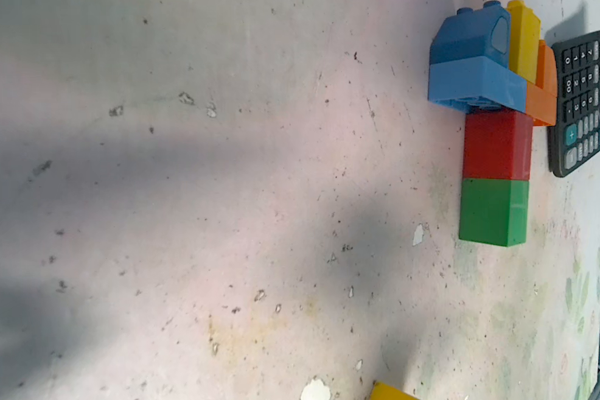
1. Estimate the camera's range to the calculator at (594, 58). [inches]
Around 15.9 in
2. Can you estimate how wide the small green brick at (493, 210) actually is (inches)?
Around 1.6 in
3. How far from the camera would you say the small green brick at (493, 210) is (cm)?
Around 25.1 cm
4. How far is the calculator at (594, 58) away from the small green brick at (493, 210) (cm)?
Around 25.7 cm
